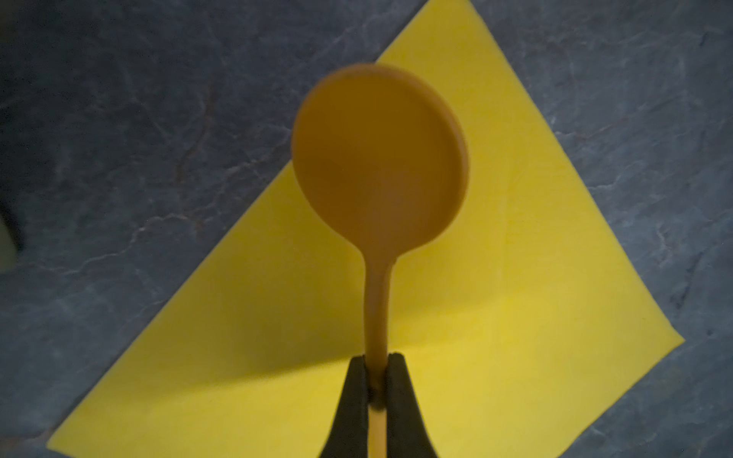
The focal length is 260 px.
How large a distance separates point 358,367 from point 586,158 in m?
0.117

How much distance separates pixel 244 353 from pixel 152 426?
0.044 metres

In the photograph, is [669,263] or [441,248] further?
[669,263]

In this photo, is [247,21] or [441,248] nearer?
[247,21]

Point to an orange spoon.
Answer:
[379, 158]

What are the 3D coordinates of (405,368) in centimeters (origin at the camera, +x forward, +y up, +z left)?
(8.1, -4.2, -1.1)

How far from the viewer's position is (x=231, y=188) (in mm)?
85

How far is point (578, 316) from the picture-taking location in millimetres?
124

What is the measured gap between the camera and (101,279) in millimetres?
84

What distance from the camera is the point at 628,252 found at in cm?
12.1

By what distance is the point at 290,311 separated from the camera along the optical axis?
0.317ft

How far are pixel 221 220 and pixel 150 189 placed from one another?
0.022 metres

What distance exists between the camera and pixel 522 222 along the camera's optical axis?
0.106 metres

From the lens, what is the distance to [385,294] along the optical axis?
0.076 metres

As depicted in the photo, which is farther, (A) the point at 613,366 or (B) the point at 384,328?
(A) the point at 613,366

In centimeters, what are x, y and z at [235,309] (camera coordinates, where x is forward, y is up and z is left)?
(9.3, -2.8, 4.9)

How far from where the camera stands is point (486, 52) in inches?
3.49

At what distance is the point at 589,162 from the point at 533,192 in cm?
2.8
